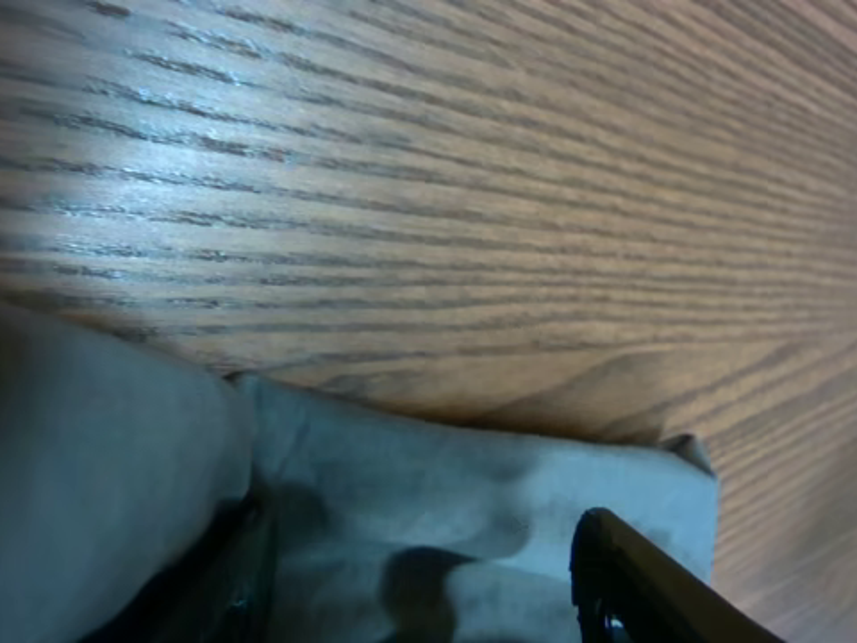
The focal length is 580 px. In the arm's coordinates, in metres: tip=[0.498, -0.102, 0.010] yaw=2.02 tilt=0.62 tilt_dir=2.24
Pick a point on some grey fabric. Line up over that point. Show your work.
Grey fabric: pixel (58, 447)
Going straight down, the gripper lands at: (391, 499)
Error right in the picture: about -0.046 m
Error up in the picture: about 0.028 m
Picture right, in the arm's axes = (cos(yaw), sin(yaw)) = (cos(2.02), sin(2.02)) = (-0.434, 0.901)
Picture up, in the arm's axes = (-sin(yaw), cos(yaw)) = (-0.901, -0.434)
Move = error right * picture right + error up * picture up = -0.046 * (-0.434, 0.901) + 0.028 * (-0.901, -0.434) = (-0.005, -0.054) m
New position = tip + move = (0.498, -0.102) + (-0.005, -0.054) = (0.493, -0.156) m
Distance to move = sqrt((-0.005)^2 + (-0.054)^2) = 0.054 m
Already lined up (within 0.02 m)? 0.054 >= 0.02, so no
